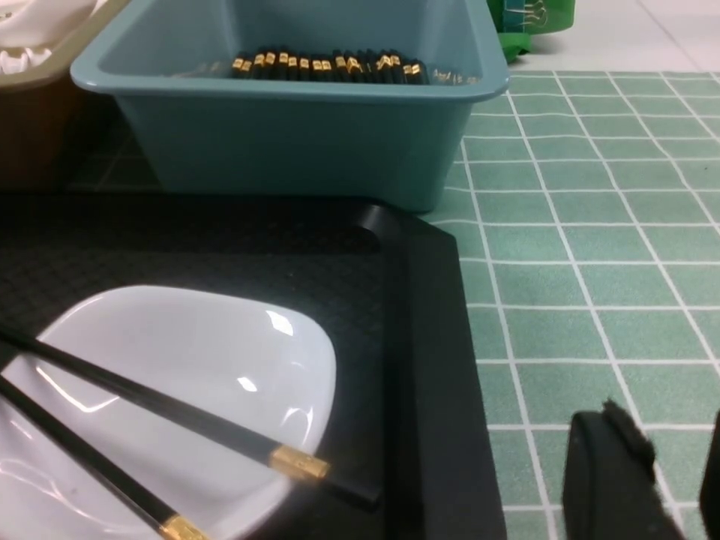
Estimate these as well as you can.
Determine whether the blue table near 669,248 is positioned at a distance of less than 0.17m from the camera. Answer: no
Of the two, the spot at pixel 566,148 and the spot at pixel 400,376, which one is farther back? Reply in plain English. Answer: The spot at pixel 566,148, I'd say.
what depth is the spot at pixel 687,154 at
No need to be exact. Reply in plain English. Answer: The depth is 0.47m.
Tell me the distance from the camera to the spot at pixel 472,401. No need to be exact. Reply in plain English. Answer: Depth: 0.26m.
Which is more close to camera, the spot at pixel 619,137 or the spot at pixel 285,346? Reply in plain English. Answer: The spot at pixel 285,346 is the nearer one.
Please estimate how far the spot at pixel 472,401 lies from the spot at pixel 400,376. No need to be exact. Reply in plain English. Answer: Close to 0.04m.
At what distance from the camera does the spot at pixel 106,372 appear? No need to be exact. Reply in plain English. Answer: Its depth is about 0.29m.
